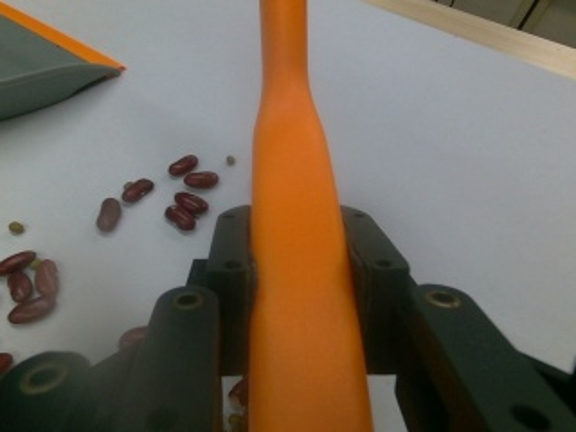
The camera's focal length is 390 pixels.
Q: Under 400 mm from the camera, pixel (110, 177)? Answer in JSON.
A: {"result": true}
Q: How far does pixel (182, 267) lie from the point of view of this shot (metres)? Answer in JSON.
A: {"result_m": 0.156}
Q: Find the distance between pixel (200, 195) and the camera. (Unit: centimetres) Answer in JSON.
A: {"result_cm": 18.0}
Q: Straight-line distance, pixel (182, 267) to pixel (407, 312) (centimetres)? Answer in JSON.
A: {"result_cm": 10.5}
